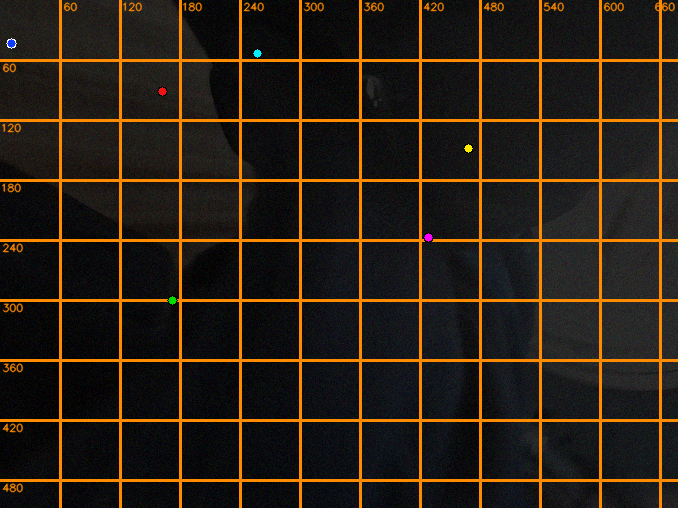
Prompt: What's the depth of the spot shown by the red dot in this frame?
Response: 0.189 m

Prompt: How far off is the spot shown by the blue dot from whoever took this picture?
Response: 0.145 m

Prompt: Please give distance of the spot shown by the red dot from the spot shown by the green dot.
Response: 0.167 m

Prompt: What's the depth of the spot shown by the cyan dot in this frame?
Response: 0.066 m

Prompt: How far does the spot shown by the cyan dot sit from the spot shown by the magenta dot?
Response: 0.051 m

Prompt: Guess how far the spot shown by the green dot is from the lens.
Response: 0.079 m

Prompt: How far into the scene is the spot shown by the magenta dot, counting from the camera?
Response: 0.073 m

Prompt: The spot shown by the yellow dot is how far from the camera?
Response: 0.061 m

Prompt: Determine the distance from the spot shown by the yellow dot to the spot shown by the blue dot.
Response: 0.209 m

